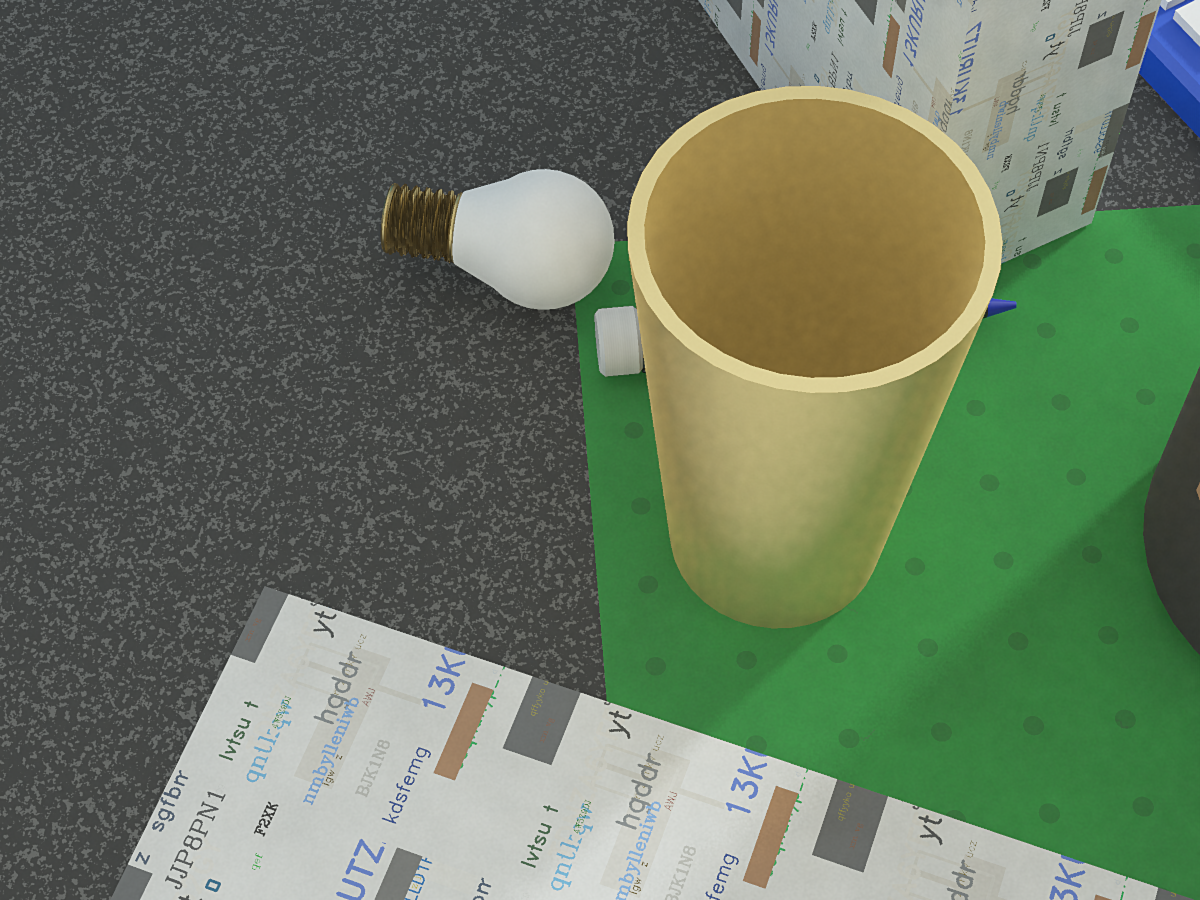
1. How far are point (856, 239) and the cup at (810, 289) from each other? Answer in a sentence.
In the real scene, point (856, 239) and the cup at (810, 289) are separated by 20 mm, point to point.
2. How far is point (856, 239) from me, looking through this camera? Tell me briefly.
From the lens, point (856, 239) is about 441 mm away.
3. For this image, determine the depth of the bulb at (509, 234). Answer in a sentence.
The camera sees the bulb at (509, 234) at a depth of 503 mm.
